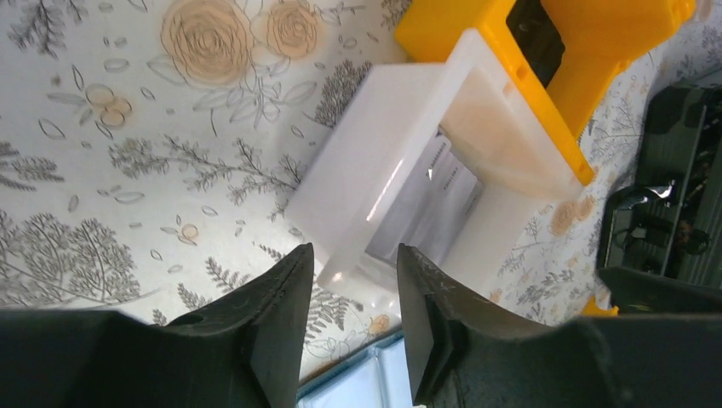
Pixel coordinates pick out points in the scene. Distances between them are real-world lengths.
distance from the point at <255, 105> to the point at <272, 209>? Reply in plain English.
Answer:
In the real scene, the point at <255, 105> and the point at <272, 209> are separated by 5.7 cm, point to point.
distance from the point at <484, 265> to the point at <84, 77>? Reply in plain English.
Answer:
In the real scene, the point at <484, 265> and the point at <84, 77> are separated by 26.1 cm, point to point.
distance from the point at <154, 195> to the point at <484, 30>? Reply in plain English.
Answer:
In the real scene, the point at <154, 195> and the point at <484, 30> are separated by 16.5 cm, point to point.
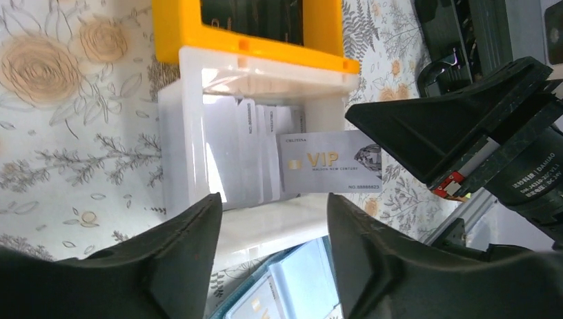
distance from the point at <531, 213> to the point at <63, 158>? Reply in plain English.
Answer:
In the real scene, the point at <531, 213> and the point at <63, 158> are separated by 31.0 cm, point to point.
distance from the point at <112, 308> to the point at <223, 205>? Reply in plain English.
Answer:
In the real scene, the point at <112, 308> and the point at <223, 205> are separated by 19.2 cm, point to point.
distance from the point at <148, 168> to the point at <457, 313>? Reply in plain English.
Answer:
In the real scene, the point at <148, 168> and the point at <457, 313> are separated by 20.7 cm, point to point.
